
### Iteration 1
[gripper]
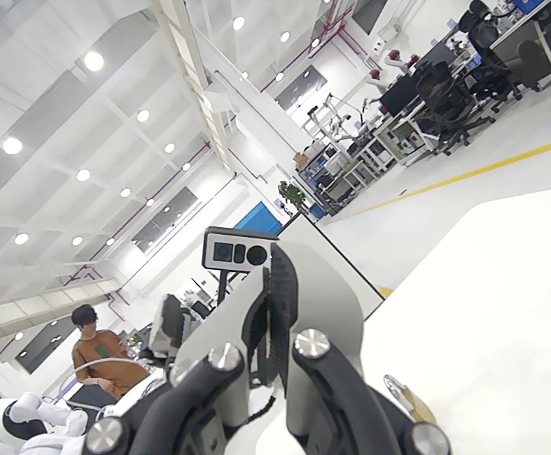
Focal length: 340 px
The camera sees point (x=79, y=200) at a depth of 511 centimetres.
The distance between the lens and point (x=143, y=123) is 529 centimetres.
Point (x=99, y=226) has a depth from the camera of 598 centimetres.
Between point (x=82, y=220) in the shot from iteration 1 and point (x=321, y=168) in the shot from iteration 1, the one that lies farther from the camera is point (x=321, y=168) in the shot from iteration 1.

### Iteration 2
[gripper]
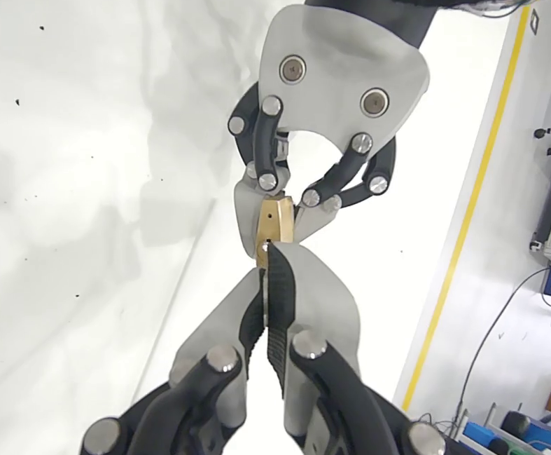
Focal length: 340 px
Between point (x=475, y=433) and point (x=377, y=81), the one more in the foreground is point (x=377, y=81).
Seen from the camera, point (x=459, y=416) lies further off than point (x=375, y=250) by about 225 centimetres.
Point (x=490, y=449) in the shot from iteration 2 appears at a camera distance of 259 centimetres.

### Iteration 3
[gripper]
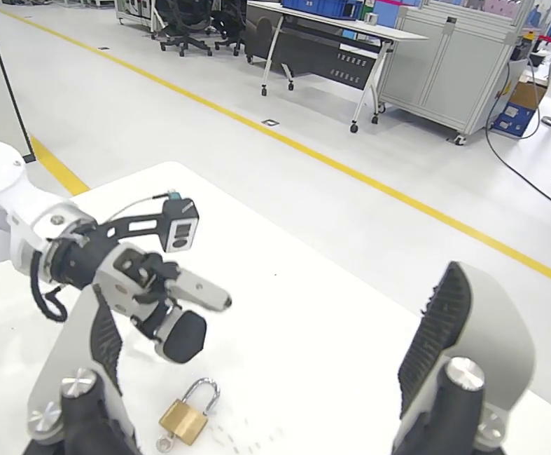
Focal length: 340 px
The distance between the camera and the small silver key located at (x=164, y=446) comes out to 33 centimetres.
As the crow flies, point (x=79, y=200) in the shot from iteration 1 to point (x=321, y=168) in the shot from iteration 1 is 451 centimetres.
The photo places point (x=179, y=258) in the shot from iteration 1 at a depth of 631 centimetres.
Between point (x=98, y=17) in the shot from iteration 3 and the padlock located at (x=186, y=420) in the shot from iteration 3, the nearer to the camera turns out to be the padlock located at (x=186, y=420) in the shot from iteration 3.
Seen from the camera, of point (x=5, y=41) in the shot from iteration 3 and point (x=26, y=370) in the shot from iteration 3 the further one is point (x=5, y=41) in the shot from iteration 3.
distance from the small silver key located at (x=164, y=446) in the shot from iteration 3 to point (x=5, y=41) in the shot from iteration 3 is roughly 608 centimetres
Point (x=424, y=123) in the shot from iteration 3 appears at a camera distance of 353 centimetres.
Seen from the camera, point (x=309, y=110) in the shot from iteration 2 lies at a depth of 16 centimetres.
